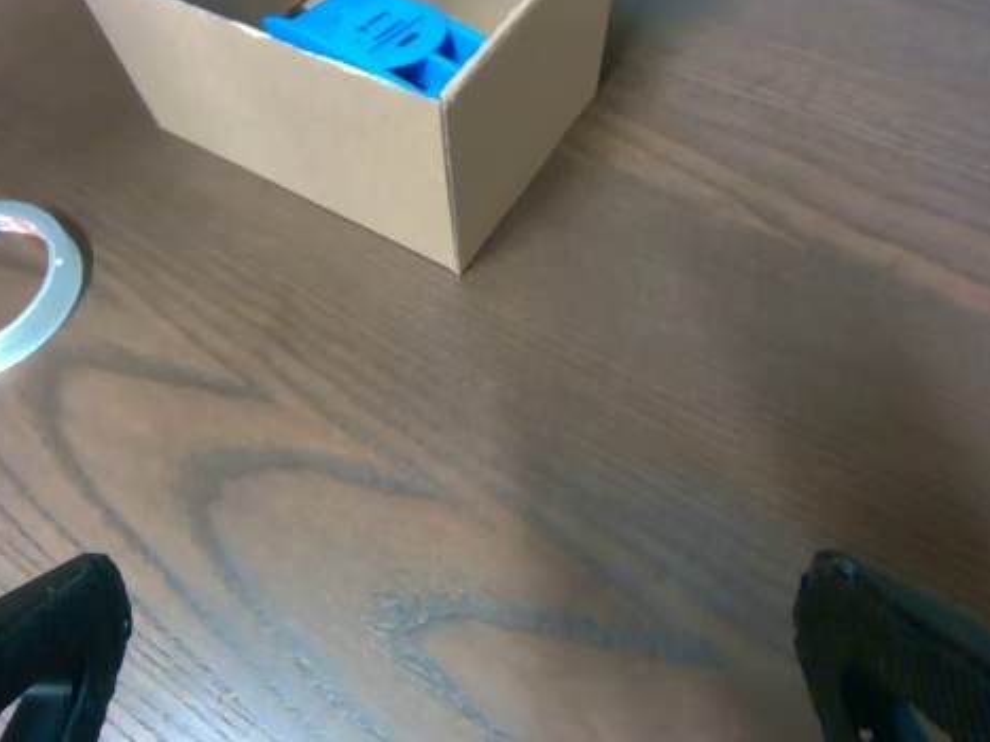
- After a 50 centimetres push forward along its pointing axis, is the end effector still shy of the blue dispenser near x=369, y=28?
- no
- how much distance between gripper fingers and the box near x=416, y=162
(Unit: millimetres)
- 197 millimetres
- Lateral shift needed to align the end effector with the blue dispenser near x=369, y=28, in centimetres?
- left: 4.5 centimetres
